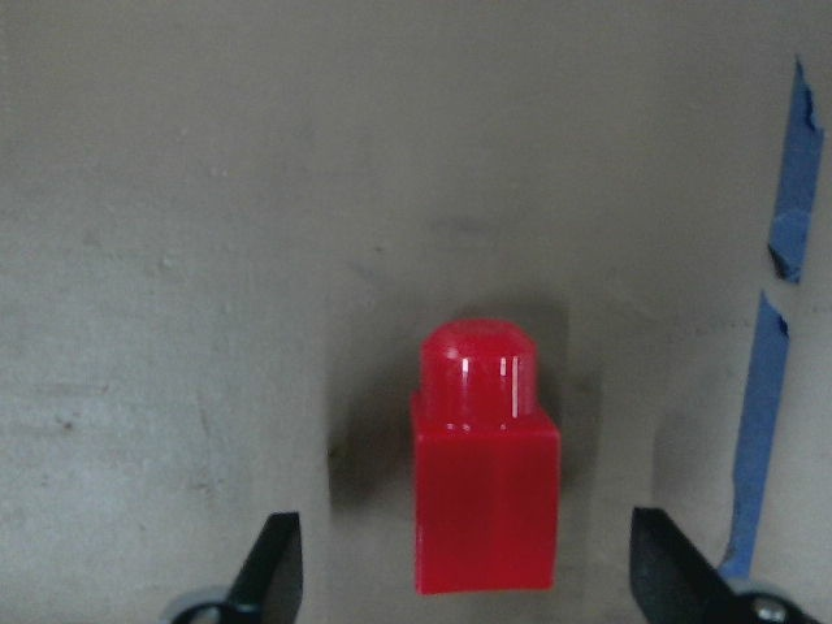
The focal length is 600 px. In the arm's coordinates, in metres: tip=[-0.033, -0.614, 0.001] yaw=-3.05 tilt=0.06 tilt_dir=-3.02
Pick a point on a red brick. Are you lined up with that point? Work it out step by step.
Red brick: pixel (486, 476)
Spot straight below the gripper: (463, 529)
Gap right in the picture ≈ 0.002 m
Gap up in the picture ≈ 0.026 m
Picture right, in the arm's axes = (cos(yaw), sin(yaw)) = (cos(-3.05), sin(-3.05)) = (-0.996, -0.091)
Picture up, in the arm's axes = (-sin(yaw), cos(yaw)) = (0.091, -0.996)
Move = gap right * picture right + gap up * picture up = 0.002 * (-0.996, -0.091) + 0.026 * (0.091, -0.996) = (0.000, -0.026) m
Goal = tip + move = (-0.033, -0.614) + (0.000, -0.026) = (-0.033, -0.640) m
Length of the move = sqrt(0.000^2 + (-0.026)^2) = 0.026 m
Lined up (within 0.02 m)? 0.026 >= 0.02, so no
